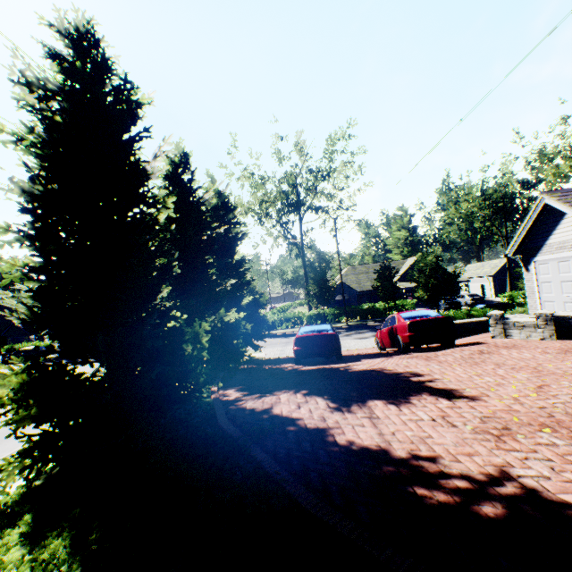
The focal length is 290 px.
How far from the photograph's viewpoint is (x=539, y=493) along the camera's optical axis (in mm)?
2986

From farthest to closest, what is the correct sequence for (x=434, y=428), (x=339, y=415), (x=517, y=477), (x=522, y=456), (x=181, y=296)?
(x=181, y=296) → (x=339, y=415) → (x=434, y=428) → (x=522, y=456) → (x=517, y=477)

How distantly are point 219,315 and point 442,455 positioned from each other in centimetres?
1184

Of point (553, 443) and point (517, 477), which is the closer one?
point (517, 477)

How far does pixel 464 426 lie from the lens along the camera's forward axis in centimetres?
448

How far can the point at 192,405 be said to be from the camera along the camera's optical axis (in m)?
6.93

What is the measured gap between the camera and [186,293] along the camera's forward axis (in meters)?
12.5

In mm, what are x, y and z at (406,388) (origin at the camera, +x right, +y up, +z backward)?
(2693, -2292, -6406)

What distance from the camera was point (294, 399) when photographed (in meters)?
6.54

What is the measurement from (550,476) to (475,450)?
77cm

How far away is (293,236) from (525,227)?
28.5 metres

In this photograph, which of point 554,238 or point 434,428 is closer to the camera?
point 434,428

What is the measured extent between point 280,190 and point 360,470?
32033 mm

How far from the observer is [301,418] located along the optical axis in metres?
5.50

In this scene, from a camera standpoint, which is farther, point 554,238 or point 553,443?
point 554,238

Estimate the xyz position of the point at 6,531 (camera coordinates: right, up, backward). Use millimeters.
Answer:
(-3859, -3389, -3951)

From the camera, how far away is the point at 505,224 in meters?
33.5

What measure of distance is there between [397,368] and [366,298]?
3768 cm

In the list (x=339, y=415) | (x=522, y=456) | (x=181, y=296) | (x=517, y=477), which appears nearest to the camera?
(x=517, y=477)

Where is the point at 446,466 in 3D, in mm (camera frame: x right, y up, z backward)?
(2025, -2273, -3609)

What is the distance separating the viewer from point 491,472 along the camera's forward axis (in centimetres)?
339

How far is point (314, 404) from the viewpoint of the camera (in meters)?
6.14

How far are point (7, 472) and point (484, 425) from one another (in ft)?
30.4
